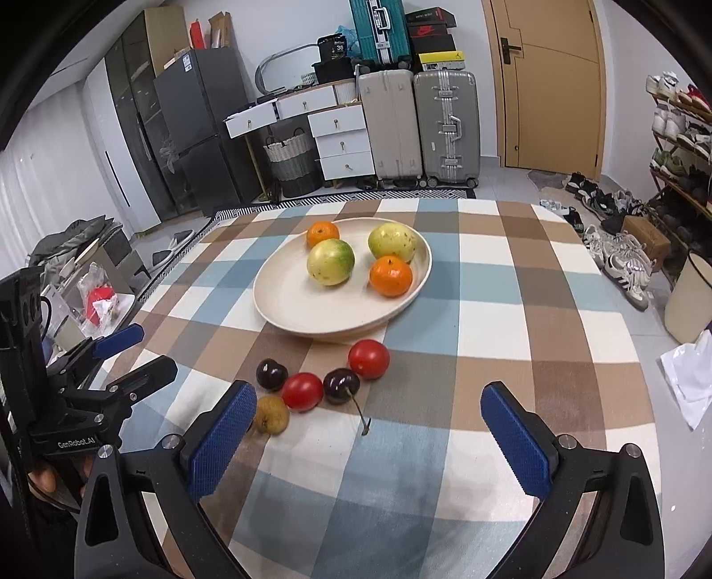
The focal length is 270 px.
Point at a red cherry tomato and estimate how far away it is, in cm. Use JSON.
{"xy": [369, 358], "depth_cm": 23.4}
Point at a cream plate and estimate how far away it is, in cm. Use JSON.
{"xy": [290, 300], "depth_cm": 34.6}
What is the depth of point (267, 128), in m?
1.821
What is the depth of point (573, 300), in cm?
26.9
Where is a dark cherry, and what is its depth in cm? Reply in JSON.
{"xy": [273, 374], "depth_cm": 24.4}
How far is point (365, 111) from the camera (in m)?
1.538
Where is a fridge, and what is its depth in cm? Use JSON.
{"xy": [199, 125], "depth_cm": 160.6}
